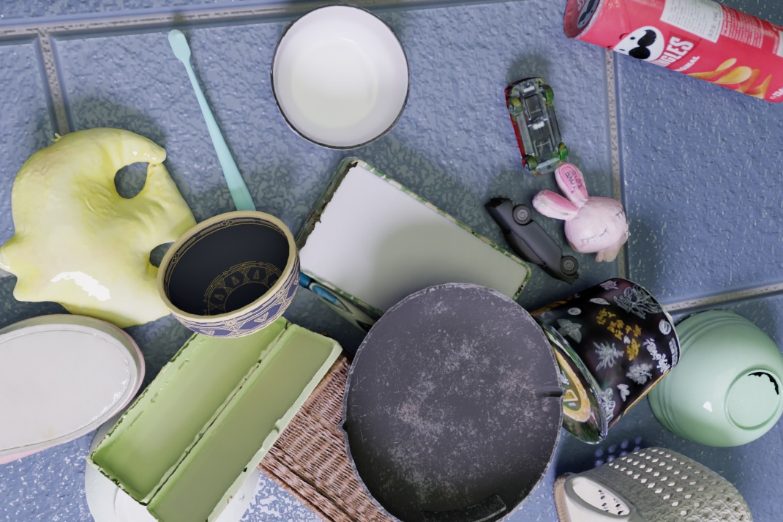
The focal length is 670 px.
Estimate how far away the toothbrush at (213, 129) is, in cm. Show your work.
Opposite edges: (173, 29), (246, 210)
Actual size across the view ~ 16.9 cm
Size in pixels = sqrt((246 - 173)**2 + (210 - 29)**2) = 195 px
Depth = focal length * actual size / size in pixels = 670 * 16.9 / 195 = 58.1 cm
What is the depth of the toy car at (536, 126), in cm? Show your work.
Opposite edges: (524, 78), (548, 173)
Actual size across the view ~ 9.2 cm
Size in pixels = sqrt((548 - 524)**2 + (173 - 78)**2) = 98 px
Depth = focal length * actual size / size in pixels = 670 * 9.2 / 98 = 62.9 cm
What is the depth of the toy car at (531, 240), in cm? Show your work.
Opposite edges: (492, 198), (572, 284)
Actual size across the view ~ 11.3 cm
Size in pixels = sqrt((572 - 492)**2 + (284 - 198)**2) = 117 px
Depth = focal length * actual size / size in pixels = 670 * 11.3 / 117 = 64.7 cm
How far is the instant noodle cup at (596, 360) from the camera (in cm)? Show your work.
Opposite edges: (563, 299), (603, 440)
Actual size across the view ~ 13.9 cm
Size in pixels = sqrt((603 - 563)**2 + (440 - 299)**2) = 147 px
Depth = focal length * actual size / size in pixels = 670 * 13.9 / 147 = 63.4 cm
